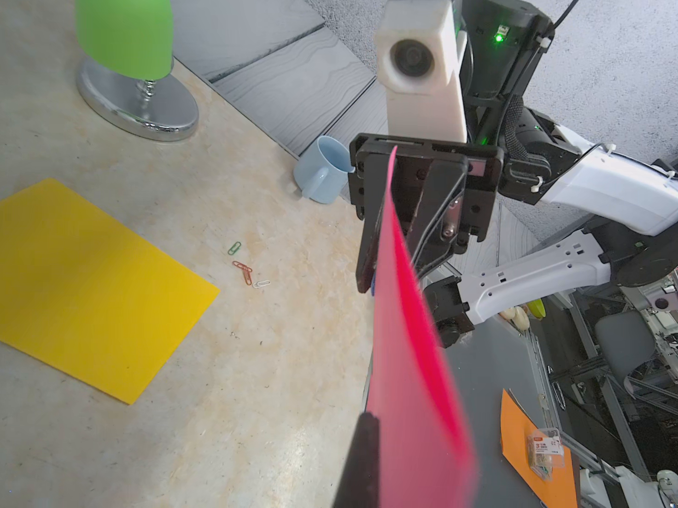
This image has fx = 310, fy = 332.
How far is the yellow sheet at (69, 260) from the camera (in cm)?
29.3
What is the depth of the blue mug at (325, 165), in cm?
60.5
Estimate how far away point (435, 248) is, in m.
0.190
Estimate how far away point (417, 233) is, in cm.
16.0
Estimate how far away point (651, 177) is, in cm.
31.8
